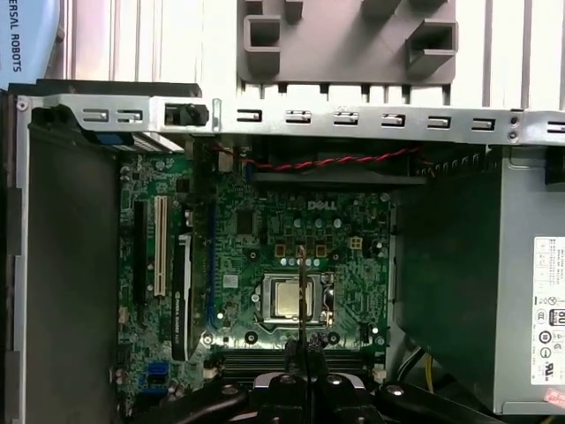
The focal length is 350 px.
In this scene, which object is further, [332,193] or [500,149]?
[332,193]

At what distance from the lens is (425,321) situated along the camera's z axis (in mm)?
263

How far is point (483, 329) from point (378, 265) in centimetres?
13.4

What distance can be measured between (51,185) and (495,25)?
0.400m

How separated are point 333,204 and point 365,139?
156 mm

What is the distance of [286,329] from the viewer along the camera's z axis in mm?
316

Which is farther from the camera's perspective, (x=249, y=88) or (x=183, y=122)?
(x=249, y=88)

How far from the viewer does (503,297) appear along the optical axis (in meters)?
0.180

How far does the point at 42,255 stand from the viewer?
0.177 m

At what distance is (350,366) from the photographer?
317mm

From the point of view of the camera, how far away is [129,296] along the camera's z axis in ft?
1.016

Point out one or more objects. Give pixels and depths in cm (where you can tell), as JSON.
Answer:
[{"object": "socket", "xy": [288, 299], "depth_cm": 31.2}, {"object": "ram", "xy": [302, 283]}]

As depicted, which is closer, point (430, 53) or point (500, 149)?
point (500, 149)

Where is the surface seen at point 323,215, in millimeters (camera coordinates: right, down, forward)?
(38, -2, 318)

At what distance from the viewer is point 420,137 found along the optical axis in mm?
162

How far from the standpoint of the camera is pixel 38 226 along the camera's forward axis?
17.2 cm

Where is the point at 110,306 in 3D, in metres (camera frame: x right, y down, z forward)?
(-0.145, 0.076, 0.296)

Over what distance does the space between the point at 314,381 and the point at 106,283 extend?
22.5 cm
